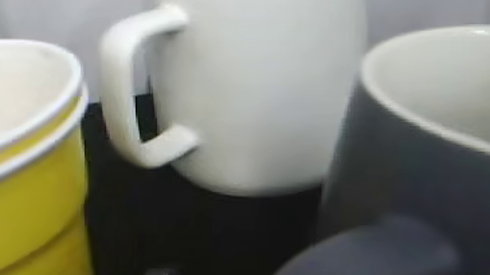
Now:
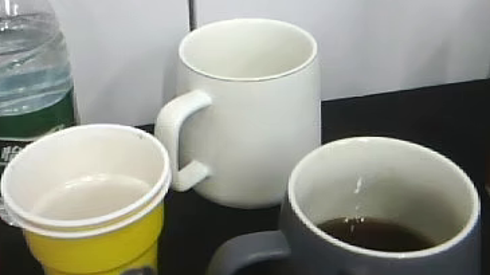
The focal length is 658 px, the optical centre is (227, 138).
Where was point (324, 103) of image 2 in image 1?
hidden
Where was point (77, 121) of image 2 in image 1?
out of view
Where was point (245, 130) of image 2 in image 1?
[247, 65]
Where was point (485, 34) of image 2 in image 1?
out of view
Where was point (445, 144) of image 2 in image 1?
out of view
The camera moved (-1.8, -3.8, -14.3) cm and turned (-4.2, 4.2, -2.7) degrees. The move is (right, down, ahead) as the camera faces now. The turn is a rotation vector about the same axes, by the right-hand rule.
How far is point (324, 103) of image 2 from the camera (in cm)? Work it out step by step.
Same point in image 1: hidden, so can't triangulate
Depth by eye ≈ 49.3 cm
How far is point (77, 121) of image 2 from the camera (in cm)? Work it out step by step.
Same point in image 1: out of view, so can't triangulate
Depth by eye ≈ 37.9 cm
